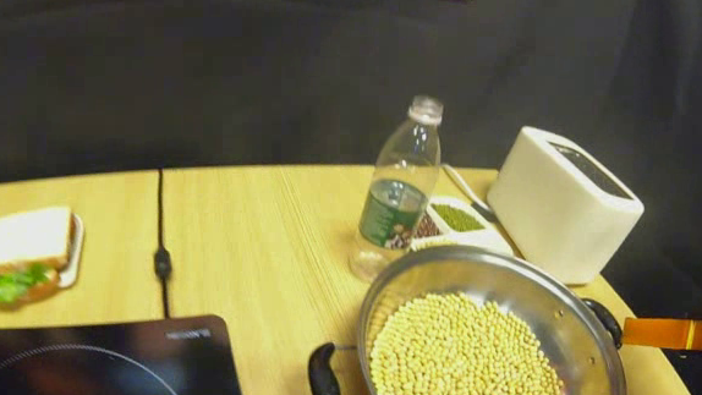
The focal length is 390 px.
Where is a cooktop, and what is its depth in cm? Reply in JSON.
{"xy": [48, 393], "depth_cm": 23.8}
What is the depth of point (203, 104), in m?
0.538
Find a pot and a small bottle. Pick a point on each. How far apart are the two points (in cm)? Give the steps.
Pot: pixel (575, 325), depth ≈ 33.8 cm
Small bottle: pixel (412, 152), depth ≈ 33.6 cm
Difference in the image plane ≈ 27.6 cm
Depth difference = 33.8 - 33.6 = 0.2 cm
Straight-line distance = √(difference in the image plane² + depth difference²) = √(27.6² + 0.2²) = 27.6 cm
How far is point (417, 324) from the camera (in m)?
0.368
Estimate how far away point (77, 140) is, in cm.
52.1
